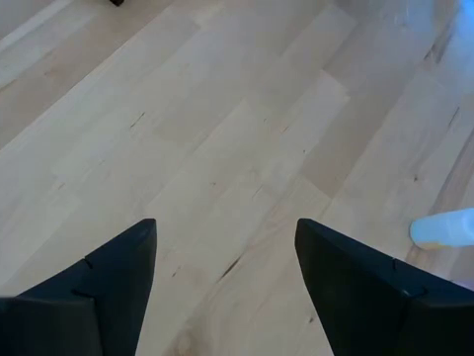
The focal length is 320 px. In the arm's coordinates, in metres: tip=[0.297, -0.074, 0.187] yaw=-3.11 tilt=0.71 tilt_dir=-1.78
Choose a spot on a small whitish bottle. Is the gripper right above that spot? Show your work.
Small whitish bottle: pixel (461, 227)
Going straight down, the gripper lands at: (166, 272)
Error right in the image ≈ 0.254 m
Error up in the image ≈ 0.034 m
Image right, in the arm's axes = (cos(yaw), sin(yaw)) = (cos(-3.11), sin(-3.11)) = (-1.000, -0.032)
Image up, in the arm's axes = (-sin(yaw), cos(yaw)) = (0.032, -1.000)
Move = error right · image right + error up · image up = 0.254 · (-1.000, -0.032) + 0.034 · (0.032, -1.000) = (-0.253, -0.042) m
Target = tip + move = (0.297, -0.074) + (-0.253, -0.042) = (0.044, -0.116) m
Length of the move = √((-0.253)² + (-0.042)²) = 0.256 m
Lined up (within 0.02 m)? 0.256 ≥ 0.02, so no
